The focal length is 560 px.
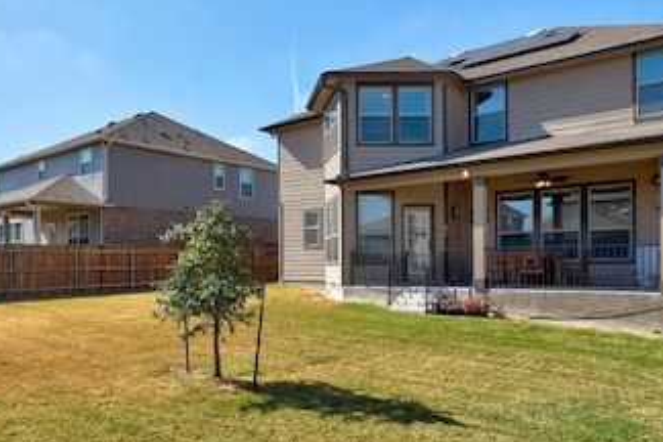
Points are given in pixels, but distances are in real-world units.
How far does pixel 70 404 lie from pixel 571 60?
13722mm

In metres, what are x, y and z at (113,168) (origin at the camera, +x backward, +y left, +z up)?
(-23.03, 9.37, 2.22)

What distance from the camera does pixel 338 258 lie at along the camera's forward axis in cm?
1642

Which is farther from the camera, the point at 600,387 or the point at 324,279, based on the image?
the point at 324,279

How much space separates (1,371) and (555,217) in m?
13.1

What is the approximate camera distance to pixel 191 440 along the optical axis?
462 cm

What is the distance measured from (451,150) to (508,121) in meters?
1.56

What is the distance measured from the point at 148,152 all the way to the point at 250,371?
63.5ft

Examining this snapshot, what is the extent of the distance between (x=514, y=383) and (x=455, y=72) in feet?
35.5

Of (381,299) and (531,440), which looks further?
(381,299)

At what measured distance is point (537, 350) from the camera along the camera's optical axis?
945 cm

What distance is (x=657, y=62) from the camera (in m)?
14.2

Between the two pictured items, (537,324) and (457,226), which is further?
(457,226)

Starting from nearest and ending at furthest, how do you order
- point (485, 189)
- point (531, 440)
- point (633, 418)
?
1. point (531, 440)
2. point (633, 418)
3. point (485, 189)

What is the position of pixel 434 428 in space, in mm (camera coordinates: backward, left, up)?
(-5374, -929, -1965)

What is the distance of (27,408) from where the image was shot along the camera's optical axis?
16.9ft

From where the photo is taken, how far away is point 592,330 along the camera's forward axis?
1153 centimetres

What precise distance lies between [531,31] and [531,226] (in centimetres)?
757

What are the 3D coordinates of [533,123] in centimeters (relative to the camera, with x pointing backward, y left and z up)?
(-1572, -494, 239)

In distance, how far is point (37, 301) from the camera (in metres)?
15.4

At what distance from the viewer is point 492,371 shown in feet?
26.0

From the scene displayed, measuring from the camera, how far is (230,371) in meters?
7.13

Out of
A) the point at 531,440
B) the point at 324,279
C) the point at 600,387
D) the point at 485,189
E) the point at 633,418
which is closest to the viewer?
the point at 531,440
